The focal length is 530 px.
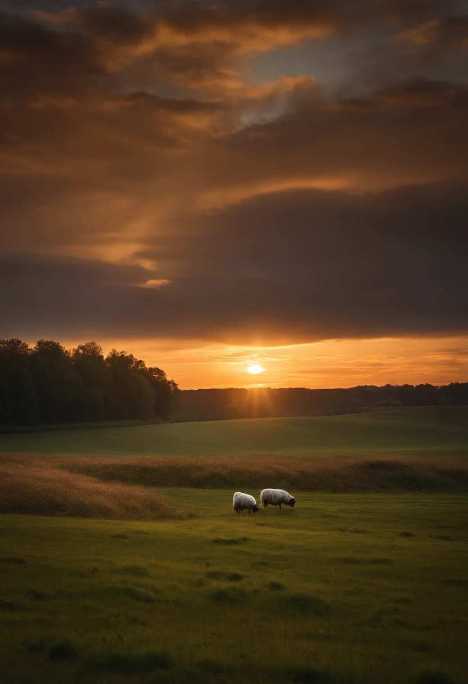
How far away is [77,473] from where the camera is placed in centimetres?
4372

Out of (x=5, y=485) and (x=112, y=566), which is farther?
(x=5, y=485)

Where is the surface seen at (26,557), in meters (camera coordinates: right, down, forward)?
(-7.11, 7.36, 18.28)

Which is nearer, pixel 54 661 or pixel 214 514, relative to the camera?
pixel 54 661

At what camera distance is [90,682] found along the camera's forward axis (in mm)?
10273

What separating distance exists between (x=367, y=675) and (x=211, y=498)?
27.8 metres

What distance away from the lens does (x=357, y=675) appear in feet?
35.0

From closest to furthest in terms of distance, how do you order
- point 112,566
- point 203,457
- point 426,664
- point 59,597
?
point 426,664
point 59,597
point 112,566
point 203,457

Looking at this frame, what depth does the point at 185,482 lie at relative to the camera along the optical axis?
1772 inches

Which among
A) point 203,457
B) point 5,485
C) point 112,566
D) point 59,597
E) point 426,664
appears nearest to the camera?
point 426,664

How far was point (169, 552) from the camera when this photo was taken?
67.6 ft

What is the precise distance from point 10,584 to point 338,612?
9378 mm

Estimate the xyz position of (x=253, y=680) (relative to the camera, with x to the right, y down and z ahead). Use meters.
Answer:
(0.38, 6.67, 10.53)

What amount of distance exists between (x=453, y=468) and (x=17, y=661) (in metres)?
45.7

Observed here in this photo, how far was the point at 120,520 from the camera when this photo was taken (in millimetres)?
27844

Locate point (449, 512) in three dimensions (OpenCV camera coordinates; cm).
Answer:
(1266, 1005, 3145)

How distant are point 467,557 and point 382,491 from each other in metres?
24.3

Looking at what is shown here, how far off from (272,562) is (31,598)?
8667 mm

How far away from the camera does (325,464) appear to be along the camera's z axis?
4984 centimetres

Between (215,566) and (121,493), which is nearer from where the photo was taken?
(215,566)

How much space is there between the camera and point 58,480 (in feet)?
111

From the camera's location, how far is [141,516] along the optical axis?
96.1 ft

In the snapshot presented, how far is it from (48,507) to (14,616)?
16.3 m
